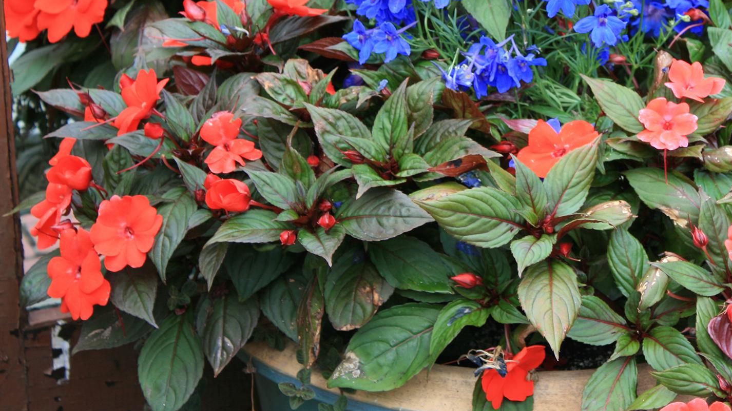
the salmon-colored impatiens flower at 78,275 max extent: 2.5 inches.
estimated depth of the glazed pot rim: 42.1 inches.
